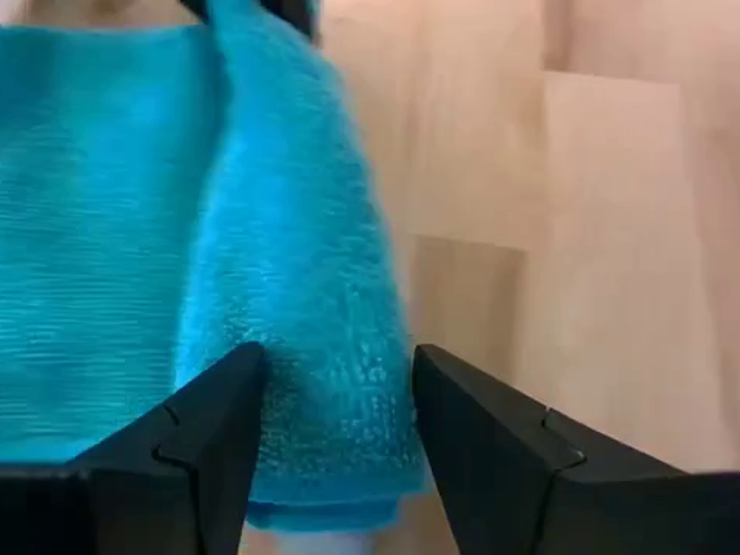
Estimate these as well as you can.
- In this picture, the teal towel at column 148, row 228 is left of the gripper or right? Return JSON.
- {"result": "left"}
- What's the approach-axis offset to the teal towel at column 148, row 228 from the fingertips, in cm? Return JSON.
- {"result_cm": 3.2}
